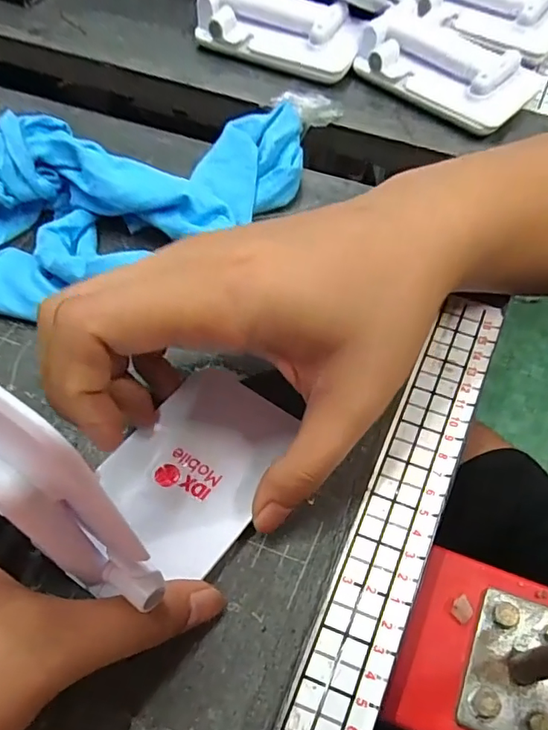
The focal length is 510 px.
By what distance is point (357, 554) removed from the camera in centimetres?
19.1

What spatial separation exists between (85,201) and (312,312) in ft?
0.597

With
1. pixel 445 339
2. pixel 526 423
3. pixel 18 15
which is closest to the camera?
pixel 445 339

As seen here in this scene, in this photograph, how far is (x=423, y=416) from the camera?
231 mm

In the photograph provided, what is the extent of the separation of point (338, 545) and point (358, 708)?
0.062m

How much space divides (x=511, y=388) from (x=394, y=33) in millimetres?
1013

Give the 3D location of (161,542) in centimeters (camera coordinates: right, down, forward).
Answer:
(-4.3, 7.2, 18.9)

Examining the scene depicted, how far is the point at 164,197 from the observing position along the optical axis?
0.288 metres

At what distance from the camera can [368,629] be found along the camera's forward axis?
17.1 centimetres

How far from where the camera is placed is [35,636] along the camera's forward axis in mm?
128

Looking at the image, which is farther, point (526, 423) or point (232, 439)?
point (526, 423)

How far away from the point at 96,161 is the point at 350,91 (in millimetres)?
183

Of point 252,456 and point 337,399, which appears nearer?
point 337,399

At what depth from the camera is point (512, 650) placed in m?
0.182

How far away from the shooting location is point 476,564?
0.208 metres

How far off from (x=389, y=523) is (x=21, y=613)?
138 mm

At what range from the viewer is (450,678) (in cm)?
17.6

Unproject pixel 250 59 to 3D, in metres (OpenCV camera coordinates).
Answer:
(-0.013, -0.187, 0.403)

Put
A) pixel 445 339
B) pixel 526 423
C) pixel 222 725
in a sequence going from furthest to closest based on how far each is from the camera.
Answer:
pixel 526 423
pixel 445 339
pixel 222 725

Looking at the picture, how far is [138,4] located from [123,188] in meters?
0.238

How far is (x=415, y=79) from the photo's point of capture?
37.8cm

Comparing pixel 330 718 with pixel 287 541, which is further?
pixel 287 541

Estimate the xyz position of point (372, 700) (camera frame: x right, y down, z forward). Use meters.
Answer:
(0.036, 0.121, 0.155)
